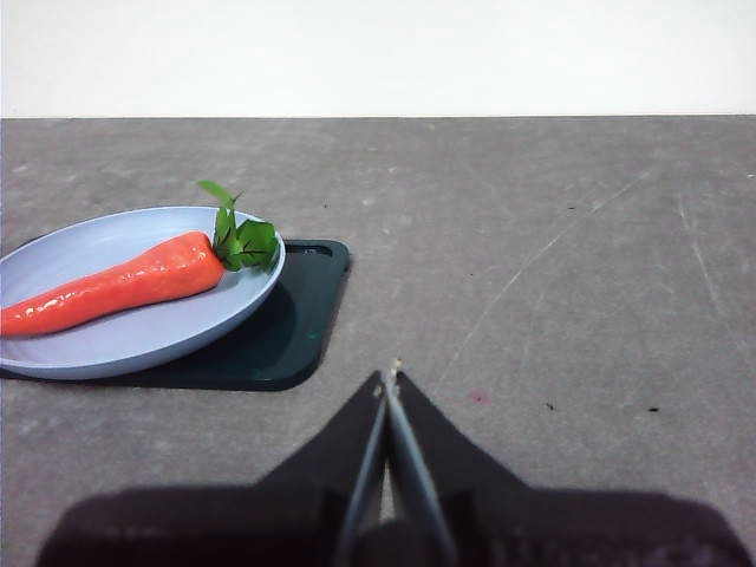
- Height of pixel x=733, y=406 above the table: 0.0 centimetres.
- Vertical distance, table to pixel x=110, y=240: 2.1 centimetres.
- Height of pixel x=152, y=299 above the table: 1.9 centimetres.
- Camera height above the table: 21.2 centimetres.
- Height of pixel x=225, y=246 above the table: 3.7 centimetres.
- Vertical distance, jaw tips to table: 11.9 centimetres.
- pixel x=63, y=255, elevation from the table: 2.2 centimetres.
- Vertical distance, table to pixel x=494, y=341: 0.0 centimetres.
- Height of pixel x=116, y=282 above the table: 3.5 centimetres.
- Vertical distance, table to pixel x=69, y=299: 3.3 centimetres.
